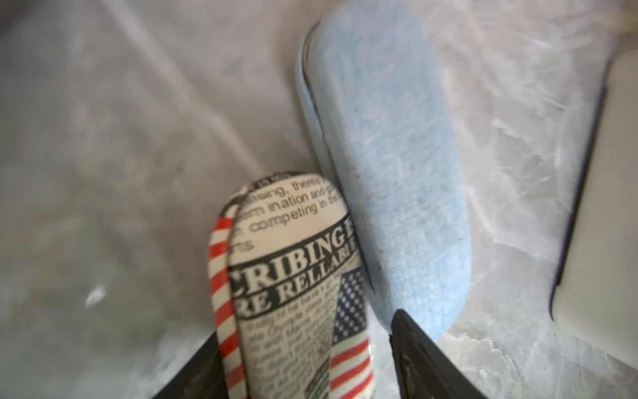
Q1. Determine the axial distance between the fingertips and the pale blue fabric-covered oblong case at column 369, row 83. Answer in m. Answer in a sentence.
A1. Measured along the approach axis, the fingertips are short of the pale blue fabric-covered oblong case at column 369, row 83 by 0.04 meters.

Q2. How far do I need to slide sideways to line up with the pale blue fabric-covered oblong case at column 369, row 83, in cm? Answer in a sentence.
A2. The side-to-side move that centers the gripper on the pale blue fabric-covered oblong case at column 369, row 83 is 2 centimeters right.

